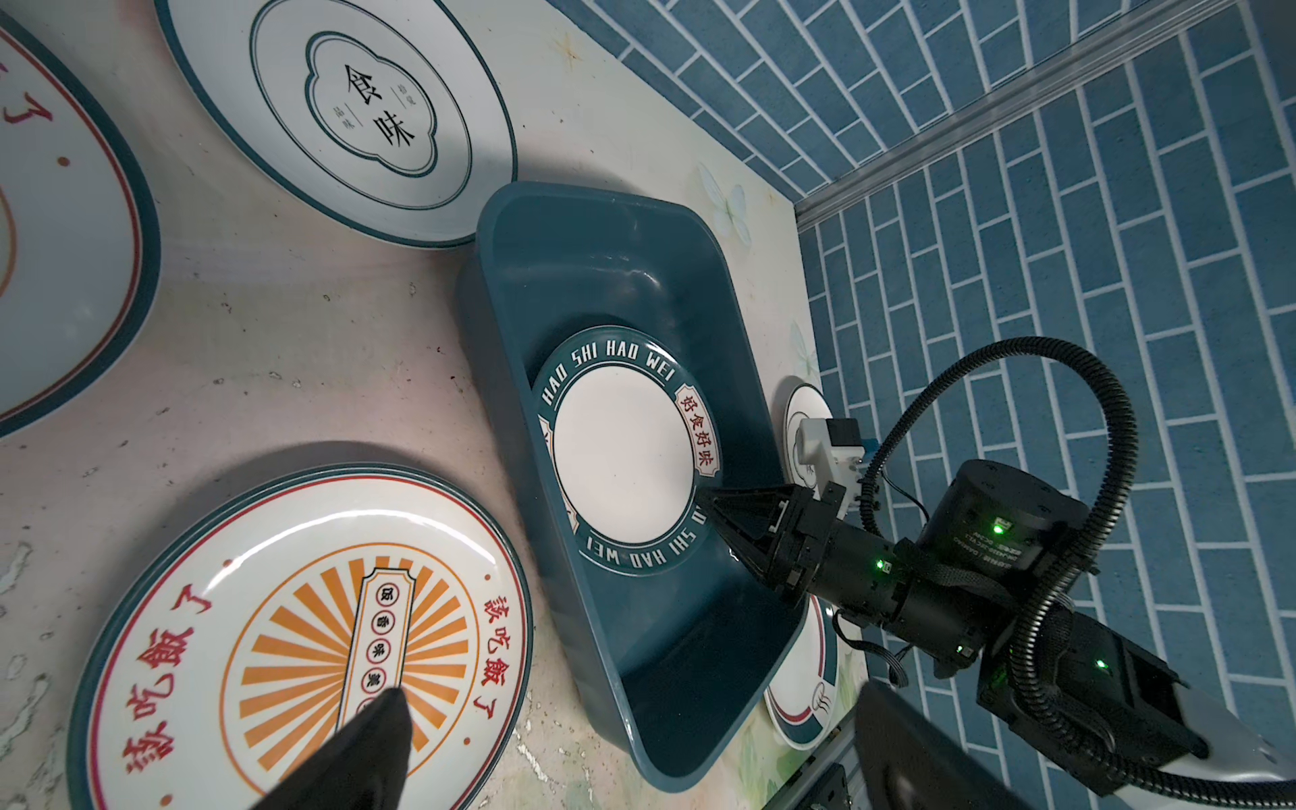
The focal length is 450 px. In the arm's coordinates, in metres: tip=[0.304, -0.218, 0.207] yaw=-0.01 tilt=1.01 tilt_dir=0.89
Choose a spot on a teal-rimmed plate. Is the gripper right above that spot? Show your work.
Teal-rimmed plate: at (344, 586)
Spot straight below the gripper: (347, 630)
Gap right in the picture: about -0.004 m
Gap up in the picture: about 0.020 m
Picture right, in the arm's axes = (cos(yaw), sin(yaw)) = (cos(-0.01), sin(-0.01)) = (1.000, -0.010)
Picture up, in the arm's axes = (-sin(yaw), cos(yaw)) = (0.010, 1.000)
Move = gap right * picture right + gap up * picture up = -0.004 * (1.000, -0.010) + 0.020 * (0.010, 1.000) = (-0.004, 0.020) m
Goal = tip + move = (0.304, -0.218) + (-0.004, 0.020) = (0.300, -0.198) m
Length of the move = sqrt((-0.004)^2 + 0.020^2) = 0.02040 m
Lined up (within 0.02 m)? 0.02040 >= 0.02, so no
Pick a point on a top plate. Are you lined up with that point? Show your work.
Top plate: at (353, 94)
Spot straight below the gripper: (347, 630)
Gap right in the picture: about -0.039 m
Gap up in the picture: about 0.280 m
Picture right, in the arm's axes = (cos(yaw), sin(yaw)) = (cos(-0.01), sin(-0.01)) = (1.000, -0.010)
Picture up, in the arm's axes = (-sin(yaw), cos(yaw)) = (0.010, 1.000)
Move = gap right * picture right + gap up * picture up = -0.039 * (1.000, -0.010) + 0.280 * (0.010, 1.000) = (-0.036, 0.280) m
Goal = tip + move = (0.304, -0.218) + (-0.036, 0.280) = (0.268, 0.062) m
Length of the move = sqrt((-0.036)^2 + 0.280^2) = 0.282 m
Lined up (within 0.02 m)? 0.282 >= 0.02, so no
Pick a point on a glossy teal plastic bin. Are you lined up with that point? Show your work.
Glossy teal plastic bin: at (677, 642)
Spot straight below the gripper: (347, 630)
Gap right in the picture: about 0.250 m
Gap up in the picture: about -0.029 m
Picture right, in the arm's axes = (cos(yaw), sin(yaw)) = (cos(-0.01), sin(-0.01)) = (1.000, -0.010)
Picture up, in the arm's axes = (-sin(yaw), cos(yaw)) = (0.010, 1.000)
Move = gap right * picture right + gap up * picture up = 0.250 * (1.000, -0.010) + (-0.029) * (0.010, 1.000) = (0.250, -0.032) m
Goal = tip + move = (0.304, -0.218) + (0.250, -0.032) = (0.554, -0.250) m
Length of the move = sqrt(0.250^2 + (-0.032)^2) = 0.252 m
Lined up (within 0.02 m)? 0.252 >= 0.02, so no
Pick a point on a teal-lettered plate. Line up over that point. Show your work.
Teal-lettered plate: at (623, 414)
Spot straight below the gripper: (347, 630)
Gap right in the picture: about 0.169 m
Gap up in the picture: about 0.138 m
Picture right, in the arm's axes = (cos(yaw), sin(yaw)) = (cos(-0.01), sin(-0.01)) = (1.000, -0.010)
Picture up, in the arm's axes = (-sin(yaw), cos(yaw)) = (0.010, 1.000)
Move = gap right * picture right + gap up * picture up = 0.169 * (1.000, -0.010) + 0.138 * (0.010, 1.000) = (0.170, 0.136) m
Goal = tip + move = (0.304, -0.218) + (0.170, 0.136) = (0.474, -0.082) m
Length of the move = sqrt(0.170^2 + 0.136^2) = 0.218 m
Lined up before moving (within 0.02 m)? 0.218 >= 0.02, so no
